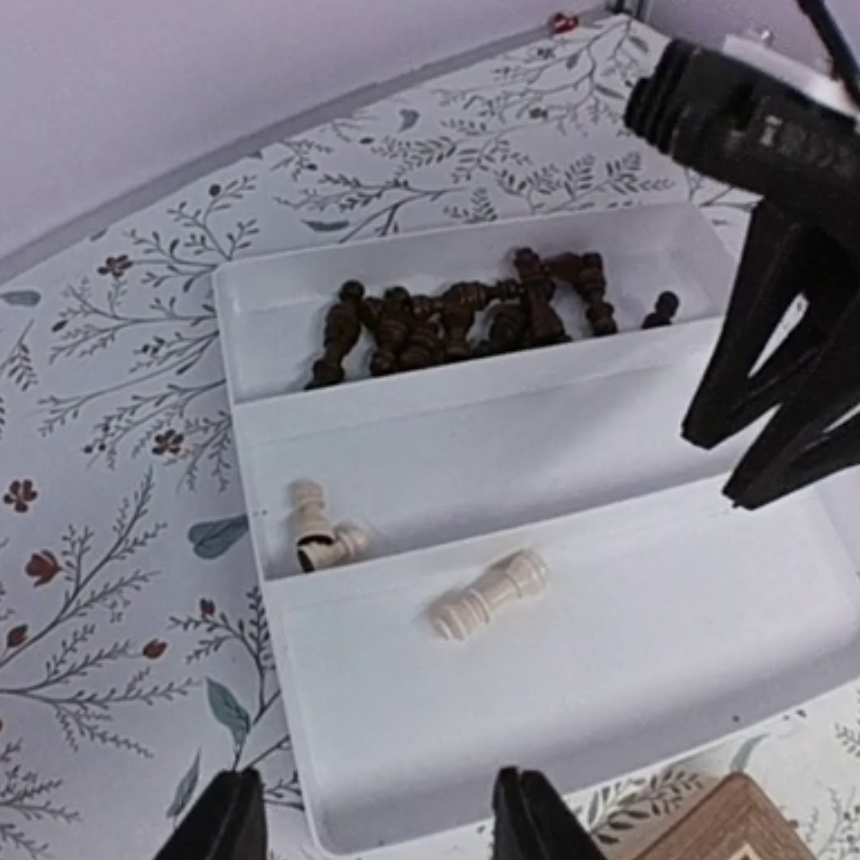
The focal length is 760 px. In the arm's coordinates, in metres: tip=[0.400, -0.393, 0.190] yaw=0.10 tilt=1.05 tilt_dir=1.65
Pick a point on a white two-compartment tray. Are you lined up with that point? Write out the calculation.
White two-compartment tray: pixel (690, 619)
Spot straight below the gripper: (364, 852)
Error right in the picture ≈ 0.134 m
Error up in the picture ≈ 0.088 m
Picture right, in the arm's axes = (cos(yaw), sin(yaw)) = (cos(0.10), sin(0.10)) = (0.995, 0.100)
Picture up, in the arm's axes = (-sin(yaw), cos(yaw)) = (-0.100, 0.995)
Move = error right × picture right + error up × picture up = 0.134 × (0.995, 0.100) + 0.088 × (-0.100, 0.995) = (0.125, 0.101) m
Target = tip + move = (0.400, -0.393) + (0.125, 0.101) = (0.525, -0.292) m
Length of the move = √(0.125² + 0.101²) = 0.161 m
Lined up (within 0.02 m)? 0.161 ≥ 0.02, so no
